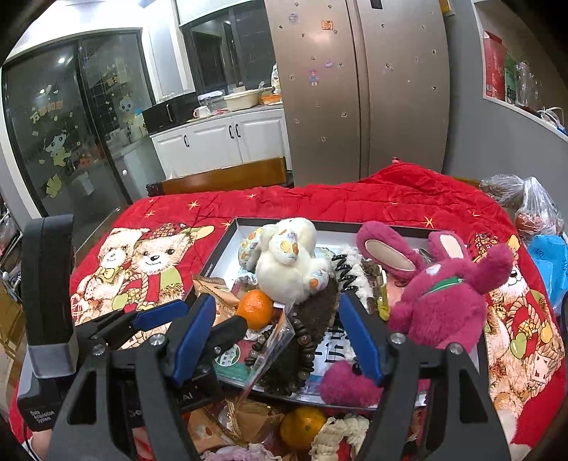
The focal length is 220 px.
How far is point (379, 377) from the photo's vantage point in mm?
60

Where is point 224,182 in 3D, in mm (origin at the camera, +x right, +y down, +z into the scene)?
(-151, -155, 590)

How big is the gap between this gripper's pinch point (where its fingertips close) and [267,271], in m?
0.053

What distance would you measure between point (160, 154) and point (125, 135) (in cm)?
43.3

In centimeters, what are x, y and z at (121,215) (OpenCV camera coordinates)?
(-42.2, -5.8, 47.6)

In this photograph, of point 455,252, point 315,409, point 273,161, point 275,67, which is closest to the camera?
point 315,409

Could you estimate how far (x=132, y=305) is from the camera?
0.260 meters

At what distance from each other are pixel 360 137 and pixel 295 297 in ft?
3.544

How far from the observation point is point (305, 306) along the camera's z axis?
0.605 ft

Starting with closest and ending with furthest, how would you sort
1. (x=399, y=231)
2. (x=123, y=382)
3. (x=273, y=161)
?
(x=123, y=382), (x=399, y=231), (x=273, y=161)

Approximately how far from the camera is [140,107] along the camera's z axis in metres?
1.577

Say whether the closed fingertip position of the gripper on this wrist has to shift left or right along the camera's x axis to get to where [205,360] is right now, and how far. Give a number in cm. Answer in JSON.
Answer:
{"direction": "left", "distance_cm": 3.8}

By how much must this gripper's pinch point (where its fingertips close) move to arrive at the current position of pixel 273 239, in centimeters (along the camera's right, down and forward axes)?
(-0.5, -3.5, 5.7)

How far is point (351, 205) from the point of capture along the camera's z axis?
14.21 inches

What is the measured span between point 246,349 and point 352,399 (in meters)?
0.116

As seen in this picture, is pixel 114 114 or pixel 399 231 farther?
pixel 114 114

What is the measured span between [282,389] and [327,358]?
0.057 metres

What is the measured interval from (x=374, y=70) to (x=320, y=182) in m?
0.724

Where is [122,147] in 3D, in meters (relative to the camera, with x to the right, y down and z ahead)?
(-1.421, -0.822, 1.498)

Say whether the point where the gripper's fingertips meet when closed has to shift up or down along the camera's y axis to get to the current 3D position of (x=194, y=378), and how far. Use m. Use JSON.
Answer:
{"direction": "down", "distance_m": 0.029}

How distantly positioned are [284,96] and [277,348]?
1131 mm

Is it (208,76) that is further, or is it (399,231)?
(208,76)

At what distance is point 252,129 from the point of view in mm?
1483

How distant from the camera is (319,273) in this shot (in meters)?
0.185

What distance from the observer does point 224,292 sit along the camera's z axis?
227 millimetres

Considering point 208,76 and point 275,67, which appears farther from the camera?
point 208,76

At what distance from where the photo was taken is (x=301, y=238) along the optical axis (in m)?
0.201
